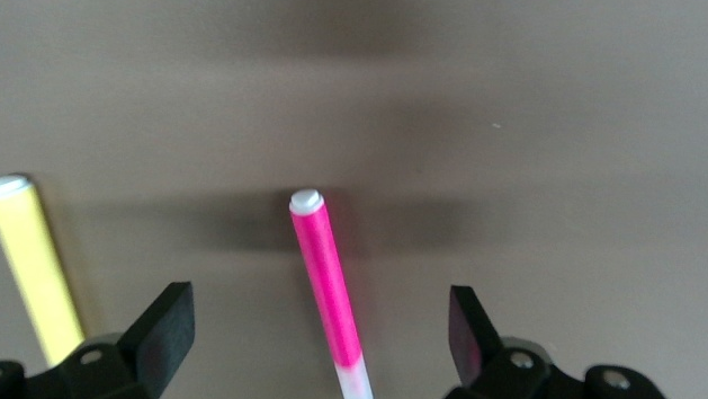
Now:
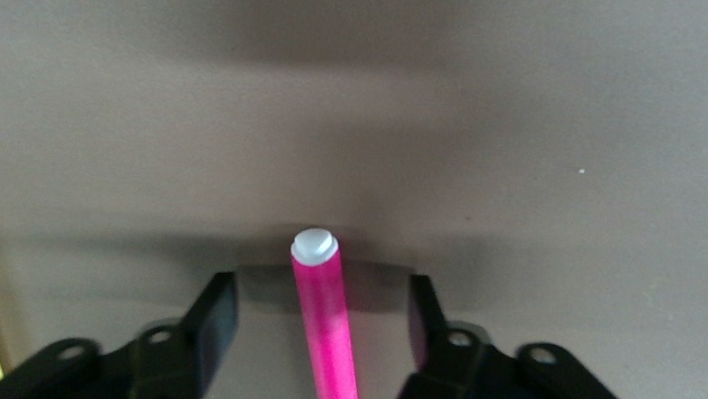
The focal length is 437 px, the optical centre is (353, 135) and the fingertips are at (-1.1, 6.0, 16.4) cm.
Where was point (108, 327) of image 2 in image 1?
[148, 274]
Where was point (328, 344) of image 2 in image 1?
[326, 279]
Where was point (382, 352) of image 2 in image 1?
[371, 282]
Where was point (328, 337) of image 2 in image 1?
[326, 274]
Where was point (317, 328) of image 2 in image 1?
[316, 266]
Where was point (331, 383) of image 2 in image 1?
[332, 311]
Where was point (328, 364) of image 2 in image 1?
[328, 296]
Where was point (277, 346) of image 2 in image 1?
[285, 283]
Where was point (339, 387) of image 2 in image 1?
[339, 314]
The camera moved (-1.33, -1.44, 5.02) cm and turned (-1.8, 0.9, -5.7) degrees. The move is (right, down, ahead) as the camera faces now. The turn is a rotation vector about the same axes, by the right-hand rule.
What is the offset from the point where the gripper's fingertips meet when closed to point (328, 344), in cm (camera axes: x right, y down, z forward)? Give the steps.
Same point in image 1: (326, 279)
Lens distortion: small
Without the rotation = (326, 279) rotated by (1.8, -0.9, 5.7) degrees = (306, 260)
Parallax in y = 260 − 344 = -84 px
Pixels from centre = 260 − 135 = 125 px
Depth = (focal length × move down − pixels from centre × move ahead) ÷ parallax = (437 × (-1.44) − 125 × 5.02) ÷ (-84) = (-629.28 − 627.5) ÷ (-84) = -1256.78 ÷ (-84) = 15.0 cm
Right of the camera = (x − centre x) × depth ÷ focal length = (328 − 353) × 15.0 ÷ 437 = -0.9 cm
Down from the camera = (y − centre y) × depth ÷ focal length = (344 − 135) × 15.0 ÷ 437 = 7.2 cm
From the fingertips = (right, down, depth) − fingertips = (-0.9, 7.2, 15.0) − (-1.1, 6.0, 16.4) = (0.2, 1.2, -1.4) cm
Between the fingers? maybe
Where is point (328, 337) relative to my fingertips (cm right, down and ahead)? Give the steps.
Same point in image 1: (326, 274)
Lens distortion: small
Without the rotation = (326, 274) rotated by (1.8, -0.9, 5.7) degrees = (307, 256)
Parallax in y = 256 − 337 = -81 px
Pixels from centre = 256 − 135 = 121 px
Depth = (focal length × move down − pixels from centre × move ahead) ÷ parallax = (437 × (-1.44) − 121 × 5.02) ÷ (-81) = (-629.28 − 607.42) ÷ (-81) = -1236.7 ÷ (-81) = 15.3 cm
Right of the camera = (x − centre x) × depth ÷ focal length = (328 − 353) × 15.3 ÷ 437 = -0.9 cm
Down from the camera = (y − centre y) × depth ÷ focal length = (337 − 135) × 15.3 ÷ 437 = 7.1 cm
From the fingertips = (right, down, depth) − fingertips = (-0.9, 7.1, 15.3) − (-1.1, 6.0, 16.4) = (0.2, 1.1, -1.1) cm
Between the fingers? maybe
